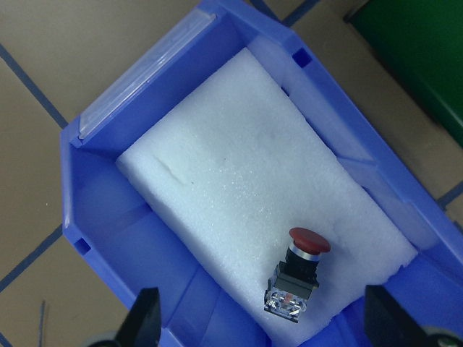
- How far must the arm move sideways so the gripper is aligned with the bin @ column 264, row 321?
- 1.7 centimetres right
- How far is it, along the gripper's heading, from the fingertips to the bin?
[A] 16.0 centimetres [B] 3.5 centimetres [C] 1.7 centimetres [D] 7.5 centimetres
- A
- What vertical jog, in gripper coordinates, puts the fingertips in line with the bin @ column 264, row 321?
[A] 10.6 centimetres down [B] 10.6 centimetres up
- A
